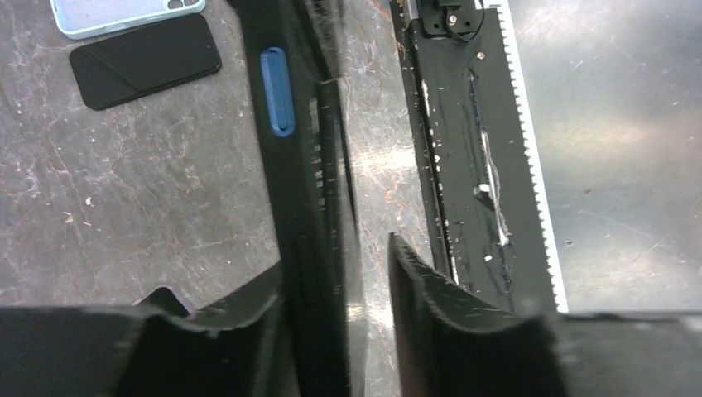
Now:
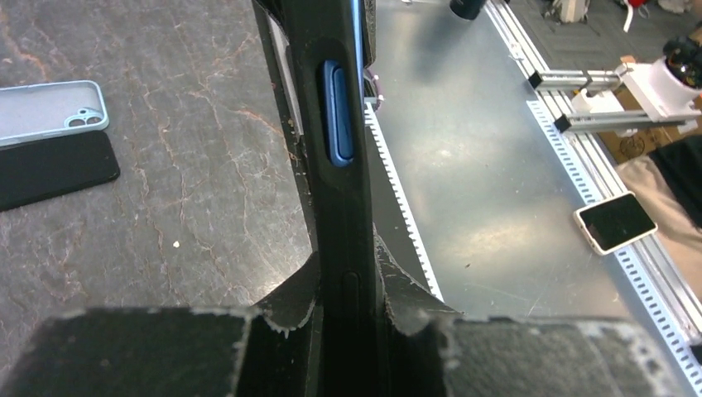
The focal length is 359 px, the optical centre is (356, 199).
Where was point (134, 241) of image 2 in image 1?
[241, 140]
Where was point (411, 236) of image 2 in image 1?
[527, 153]
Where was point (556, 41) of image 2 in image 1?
out of view
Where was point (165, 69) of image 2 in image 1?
out of view
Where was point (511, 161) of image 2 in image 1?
[677, 60]
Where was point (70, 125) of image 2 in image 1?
[169, 7]
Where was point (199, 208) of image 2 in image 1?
hidden
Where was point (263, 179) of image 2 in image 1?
[367, 75]
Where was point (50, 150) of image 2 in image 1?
[155, 36]
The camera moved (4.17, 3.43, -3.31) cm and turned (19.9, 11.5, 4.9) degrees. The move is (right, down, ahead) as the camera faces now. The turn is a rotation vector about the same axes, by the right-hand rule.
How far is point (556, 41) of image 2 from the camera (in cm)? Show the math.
Match in image 1: out of view, so can't triangulate
Estimated depth ≈ 252.4 cm
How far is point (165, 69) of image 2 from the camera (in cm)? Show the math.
Match in image 1: out of view, so can't triangulate
Estimated depth ≈ 50.2 cm
